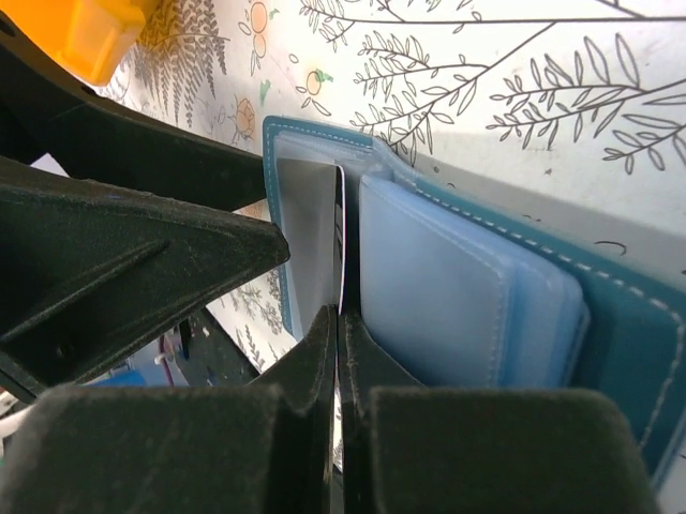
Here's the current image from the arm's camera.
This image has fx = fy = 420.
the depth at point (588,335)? 8 centimetres.
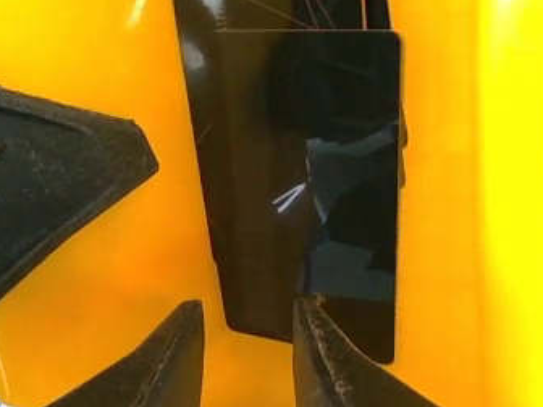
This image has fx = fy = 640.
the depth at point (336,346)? 11 centimetres.
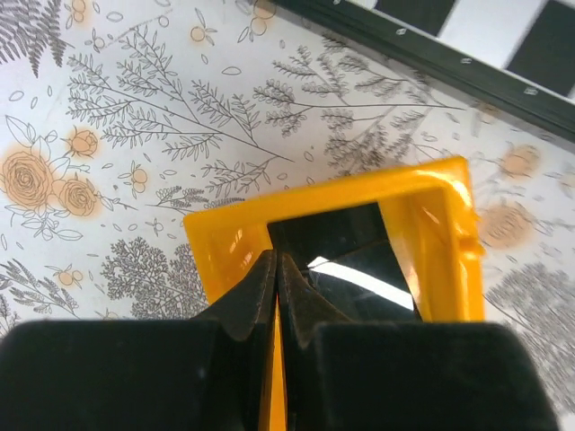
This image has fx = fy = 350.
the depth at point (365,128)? 21 centimetres.
